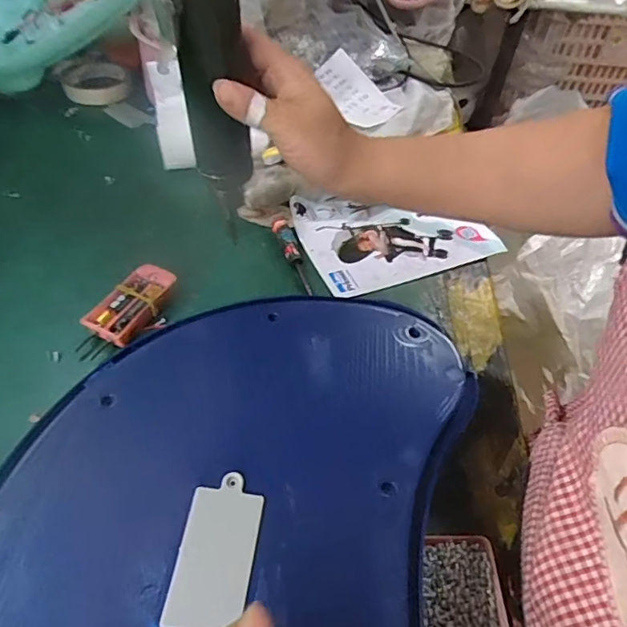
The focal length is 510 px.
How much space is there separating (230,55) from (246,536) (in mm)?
280

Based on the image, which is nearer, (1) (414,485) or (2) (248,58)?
(1) (414,485)

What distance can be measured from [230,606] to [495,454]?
0.724ft

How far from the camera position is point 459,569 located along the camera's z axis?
0.296 metres

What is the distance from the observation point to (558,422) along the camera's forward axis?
0.303 metres

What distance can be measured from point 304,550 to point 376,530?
3.6cm

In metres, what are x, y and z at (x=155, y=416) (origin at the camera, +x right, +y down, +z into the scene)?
(-0.086, 0.056, 0.277)

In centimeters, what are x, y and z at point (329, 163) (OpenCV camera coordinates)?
(1.1, -9.8, 33.4)

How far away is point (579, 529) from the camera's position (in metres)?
0.230

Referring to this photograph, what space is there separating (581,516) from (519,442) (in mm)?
140

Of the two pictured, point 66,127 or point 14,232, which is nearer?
point 14,232

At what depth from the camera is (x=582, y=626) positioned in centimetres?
21.8

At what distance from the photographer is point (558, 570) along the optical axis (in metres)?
0.231

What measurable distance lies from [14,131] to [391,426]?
0.560 metres

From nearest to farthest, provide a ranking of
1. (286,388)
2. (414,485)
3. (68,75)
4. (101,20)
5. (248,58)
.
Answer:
1. (414,485)
2. (286,388)
3. (248,58)
4. (101,20)
5. (68,75)

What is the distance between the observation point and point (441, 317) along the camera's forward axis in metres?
0.448

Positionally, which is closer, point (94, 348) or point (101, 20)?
point (94, 348)

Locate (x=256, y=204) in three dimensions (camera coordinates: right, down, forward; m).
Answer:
(-0.056, -0.106, 0.502)

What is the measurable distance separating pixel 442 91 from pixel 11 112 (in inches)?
21.15

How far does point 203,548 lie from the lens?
23.0 centimetres

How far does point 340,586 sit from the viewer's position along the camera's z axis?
0.228 m

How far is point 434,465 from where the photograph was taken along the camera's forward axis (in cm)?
27.6

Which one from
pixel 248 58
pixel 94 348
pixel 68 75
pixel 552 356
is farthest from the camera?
pixel 552 356
